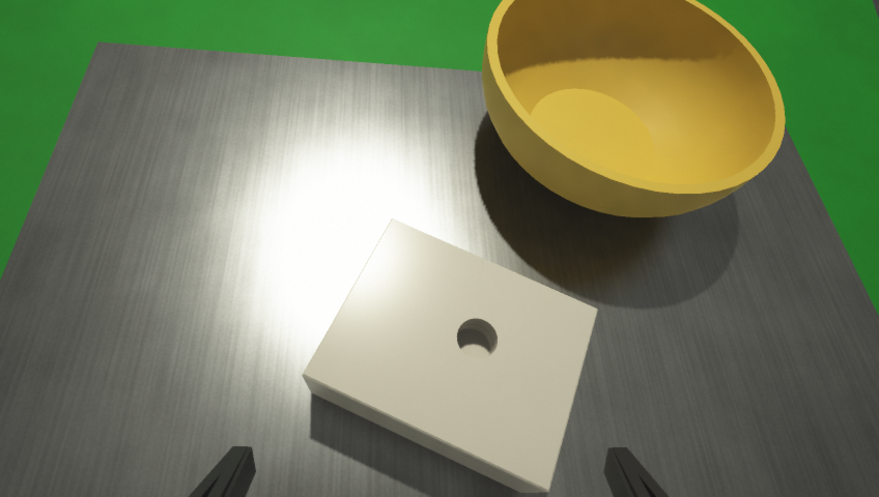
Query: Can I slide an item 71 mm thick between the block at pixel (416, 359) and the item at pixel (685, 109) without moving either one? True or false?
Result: false
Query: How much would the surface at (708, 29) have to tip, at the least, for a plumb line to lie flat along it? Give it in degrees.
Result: ~2°
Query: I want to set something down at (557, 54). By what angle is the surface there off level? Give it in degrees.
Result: ~42°
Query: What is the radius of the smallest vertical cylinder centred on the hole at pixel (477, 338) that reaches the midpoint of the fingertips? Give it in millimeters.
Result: ~41 mm
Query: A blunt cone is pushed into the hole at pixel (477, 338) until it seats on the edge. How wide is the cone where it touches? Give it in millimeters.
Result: ~13 mm
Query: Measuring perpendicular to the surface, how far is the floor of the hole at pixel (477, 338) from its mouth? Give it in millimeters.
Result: ~11 mm
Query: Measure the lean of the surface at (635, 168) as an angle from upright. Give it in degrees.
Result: ~90°
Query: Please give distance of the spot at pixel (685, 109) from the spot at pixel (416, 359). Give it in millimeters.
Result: ~186 mm
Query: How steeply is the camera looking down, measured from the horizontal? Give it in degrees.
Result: ~61°
